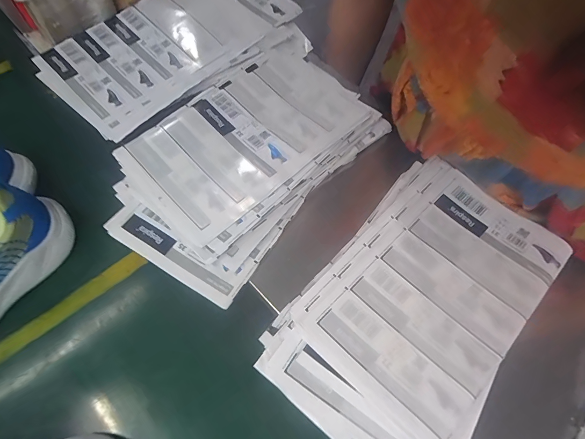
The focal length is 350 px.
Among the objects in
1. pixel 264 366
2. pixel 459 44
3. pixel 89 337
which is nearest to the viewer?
pixel 459 44

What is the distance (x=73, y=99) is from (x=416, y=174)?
1.269 ft

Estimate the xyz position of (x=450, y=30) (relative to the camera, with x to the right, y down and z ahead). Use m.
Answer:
(0.103, -0.121, 0.240)

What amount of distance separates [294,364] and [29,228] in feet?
0.87

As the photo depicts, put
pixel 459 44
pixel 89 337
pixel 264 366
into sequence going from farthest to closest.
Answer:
pixel 89 337, pixel 264 366, pixel 459 44

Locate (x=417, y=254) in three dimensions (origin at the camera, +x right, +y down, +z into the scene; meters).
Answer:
(0.117, 0.034, 0.326)

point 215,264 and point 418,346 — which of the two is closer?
point 418,346

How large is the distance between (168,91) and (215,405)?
1.118 feet

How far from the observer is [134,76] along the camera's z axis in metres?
0.42

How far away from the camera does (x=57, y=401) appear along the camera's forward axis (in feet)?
0.95

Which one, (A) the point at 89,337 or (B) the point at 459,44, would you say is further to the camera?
(A) the point at 89,337

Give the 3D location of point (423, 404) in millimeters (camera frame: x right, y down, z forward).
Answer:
(99, 140, 255)

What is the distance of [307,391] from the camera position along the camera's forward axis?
0.893 ft

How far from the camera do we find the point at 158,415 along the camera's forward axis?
0.949 ft

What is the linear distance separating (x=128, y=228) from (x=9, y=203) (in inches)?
3.67

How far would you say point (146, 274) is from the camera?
344 millimetres

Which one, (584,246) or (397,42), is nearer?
(584,246)

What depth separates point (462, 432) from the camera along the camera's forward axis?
0.25 meters

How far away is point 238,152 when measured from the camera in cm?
36.8

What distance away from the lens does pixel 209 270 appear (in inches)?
12.69

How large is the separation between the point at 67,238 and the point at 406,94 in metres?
0.36

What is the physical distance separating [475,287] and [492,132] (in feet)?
0.43

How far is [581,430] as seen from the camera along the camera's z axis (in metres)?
0.27
